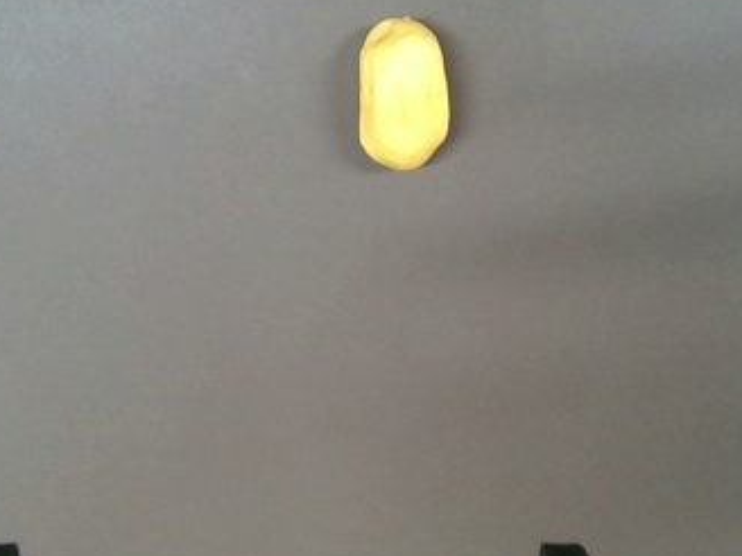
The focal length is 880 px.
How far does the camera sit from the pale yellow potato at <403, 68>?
Around 0.524 meters.
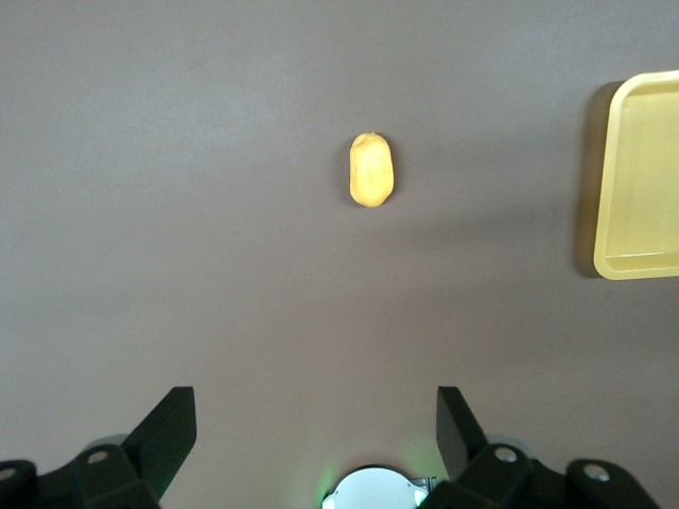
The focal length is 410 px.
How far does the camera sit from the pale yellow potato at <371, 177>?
Around 0.508 meters.
